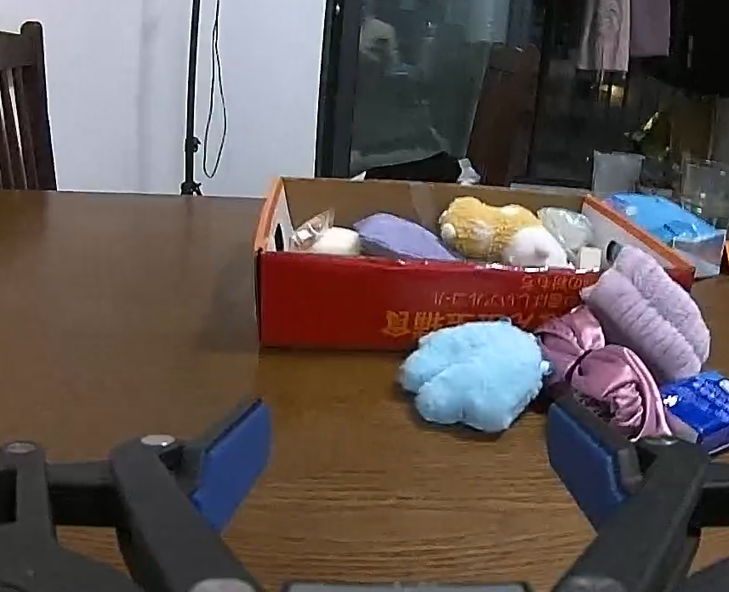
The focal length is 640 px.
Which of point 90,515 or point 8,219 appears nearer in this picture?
point 90,515

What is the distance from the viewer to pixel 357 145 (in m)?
2.151

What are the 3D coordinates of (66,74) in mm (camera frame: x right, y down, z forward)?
(-712, -507, 1317)

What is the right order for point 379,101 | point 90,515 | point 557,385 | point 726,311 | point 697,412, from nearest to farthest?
point 90,515 < point 697,412 < point 557,385 < point 726,311 < point 379,101

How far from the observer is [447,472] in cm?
32.6

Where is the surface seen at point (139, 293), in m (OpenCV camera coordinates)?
(-0.187, -0.001, 0.506)

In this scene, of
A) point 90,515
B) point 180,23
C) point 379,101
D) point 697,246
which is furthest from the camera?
point 379,101

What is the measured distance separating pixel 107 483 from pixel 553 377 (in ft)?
1.051

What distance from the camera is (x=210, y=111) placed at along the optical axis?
1.908 meters

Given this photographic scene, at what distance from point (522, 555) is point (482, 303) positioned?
0.651 feet

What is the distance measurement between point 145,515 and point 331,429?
0.280 metres

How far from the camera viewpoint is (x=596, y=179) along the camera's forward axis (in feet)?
12.088

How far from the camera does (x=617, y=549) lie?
0.069 meters

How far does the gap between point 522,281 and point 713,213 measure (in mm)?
445

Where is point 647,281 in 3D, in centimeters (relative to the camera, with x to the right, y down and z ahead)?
(18.8, -0.8, 39.4)

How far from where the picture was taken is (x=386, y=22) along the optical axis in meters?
1.985

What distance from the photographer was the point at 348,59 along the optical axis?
1.977m

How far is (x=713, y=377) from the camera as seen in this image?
1.224 ft

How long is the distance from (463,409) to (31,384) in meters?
0.269

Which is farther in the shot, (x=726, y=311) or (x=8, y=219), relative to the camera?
(x=8, y=219)

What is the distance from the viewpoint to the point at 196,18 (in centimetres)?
166.1

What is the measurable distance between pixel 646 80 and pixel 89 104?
10.049 ft

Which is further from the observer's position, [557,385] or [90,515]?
[557,385]
